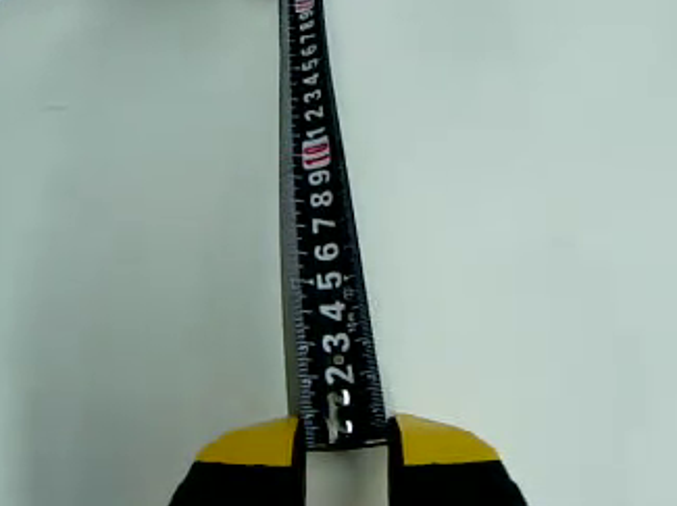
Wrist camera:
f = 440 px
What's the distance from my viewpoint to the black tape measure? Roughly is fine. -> Estimated at 11 cm.
